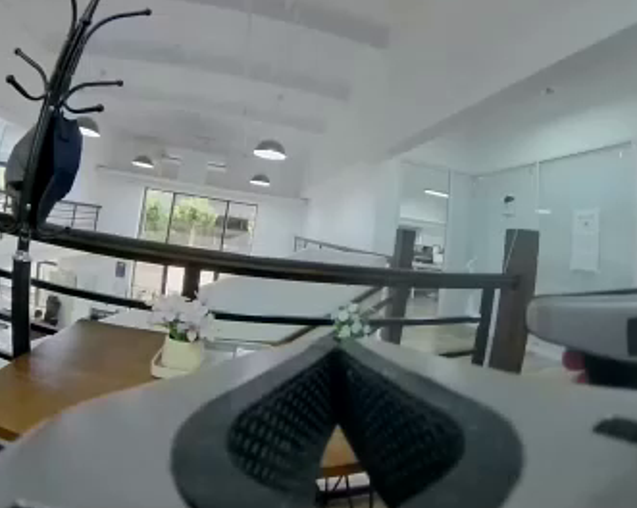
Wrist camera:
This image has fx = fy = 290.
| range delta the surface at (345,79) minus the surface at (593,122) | 5.3 feet |
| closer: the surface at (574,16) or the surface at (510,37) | the surface at (574,16) |
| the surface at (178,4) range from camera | 8.2 feet |
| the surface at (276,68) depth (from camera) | 12.0 feet |
